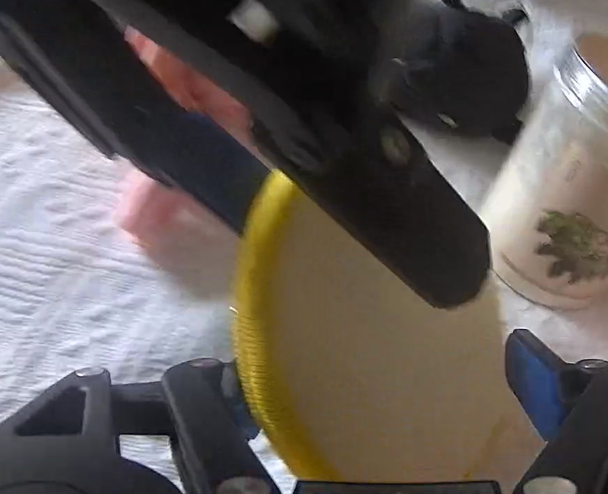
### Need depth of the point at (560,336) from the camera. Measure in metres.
approx. 0.194 metres

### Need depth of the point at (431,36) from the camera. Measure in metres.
approx. 0.235 metres

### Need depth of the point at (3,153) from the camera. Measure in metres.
approx. 0.207 metres

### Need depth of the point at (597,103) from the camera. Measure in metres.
approx. 0.150 metres

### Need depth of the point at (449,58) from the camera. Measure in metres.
approx. 0.234 metres

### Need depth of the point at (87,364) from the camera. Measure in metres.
approx. 0.156 metres

